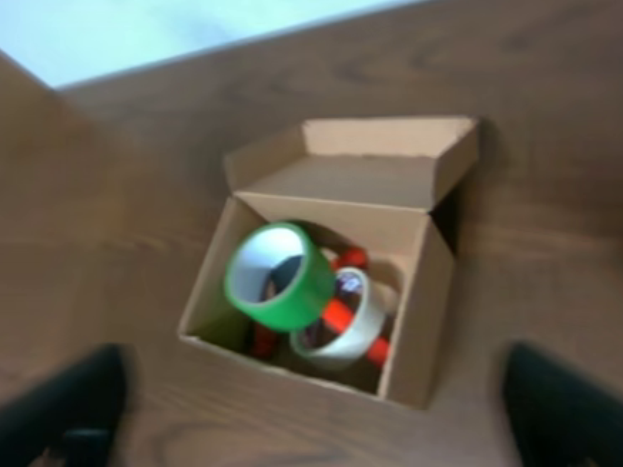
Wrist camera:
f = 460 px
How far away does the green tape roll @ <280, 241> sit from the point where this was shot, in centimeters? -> I'd say 41.7 centimeters.
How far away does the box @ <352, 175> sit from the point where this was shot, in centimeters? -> I'd say 43.5 centimeters.
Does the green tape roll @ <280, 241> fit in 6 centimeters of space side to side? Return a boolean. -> false
